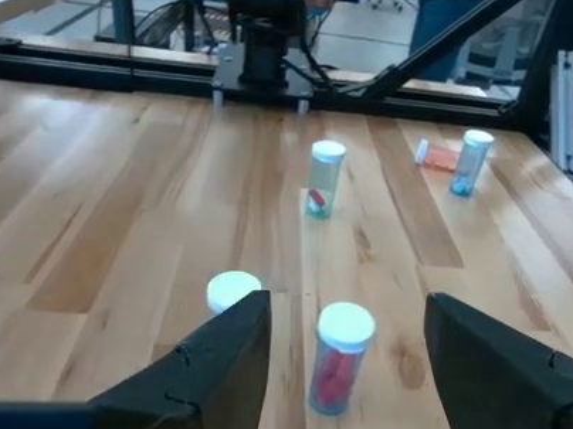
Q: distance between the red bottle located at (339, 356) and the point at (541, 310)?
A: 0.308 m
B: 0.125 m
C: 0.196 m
C
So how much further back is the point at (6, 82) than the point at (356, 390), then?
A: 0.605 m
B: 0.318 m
B
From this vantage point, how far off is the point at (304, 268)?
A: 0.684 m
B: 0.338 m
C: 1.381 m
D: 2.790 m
B
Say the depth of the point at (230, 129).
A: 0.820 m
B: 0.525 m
B
